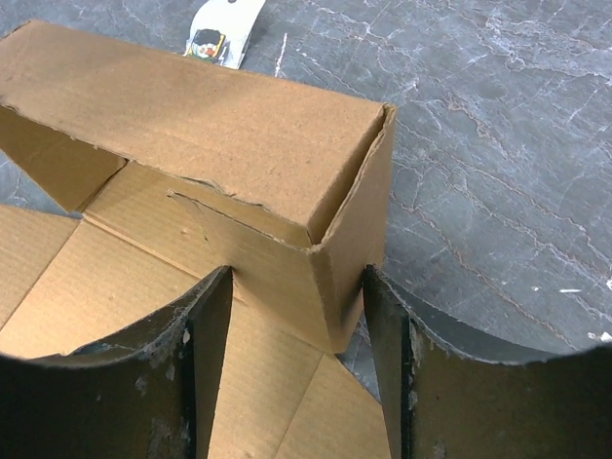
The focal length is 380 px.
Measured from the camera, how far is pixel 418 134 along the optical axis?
21.0 cm

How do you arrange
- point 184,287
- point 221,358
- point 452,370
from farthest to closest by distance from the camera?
point 184,287
point 221,358
point 452,370

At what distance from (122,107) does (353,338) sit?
0.429 feet

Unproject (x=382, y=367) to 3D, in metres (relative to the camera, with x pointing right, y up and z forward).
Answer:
(0.023, -0.042, 0.116)

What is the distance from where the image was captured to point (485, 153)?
0.647 ft

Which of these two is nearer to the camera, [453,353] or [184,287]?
[453,353]

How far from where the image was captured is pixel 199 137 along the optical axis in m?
0.11

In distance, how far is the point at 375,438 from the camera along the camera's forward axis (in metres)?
0.15

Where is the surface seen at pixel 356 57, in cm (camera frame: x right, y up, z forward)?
(3.2, 11.0, 24.4)

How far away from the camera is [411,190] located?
197 mm

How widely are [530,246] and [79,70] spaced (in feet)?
0.67

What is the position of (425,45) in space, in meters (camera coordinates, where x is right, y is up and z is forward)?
(0.074, 0.115, 0.237)

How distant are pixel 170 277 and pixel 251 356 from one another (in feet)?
0.20

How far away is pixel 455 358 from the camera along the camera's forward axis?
65 millimetres

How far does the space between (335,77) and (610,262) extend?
17.5 cm

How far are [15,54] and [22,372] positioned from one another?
17.1 cm

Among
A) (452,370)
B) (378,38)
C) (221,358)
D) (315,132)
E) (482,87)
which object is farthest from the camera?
(378,38)

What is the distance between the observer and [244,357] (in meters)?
0.17

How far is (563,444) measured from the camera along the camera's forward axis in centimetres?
4.3

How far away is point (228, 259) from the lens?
5.48 inches

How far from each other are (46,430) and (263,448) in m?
0.13

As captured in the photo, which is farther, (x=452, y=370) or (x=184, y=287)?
(x=184, y=287)

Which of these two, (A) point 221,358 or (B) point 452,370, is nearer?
(B) point 452,370
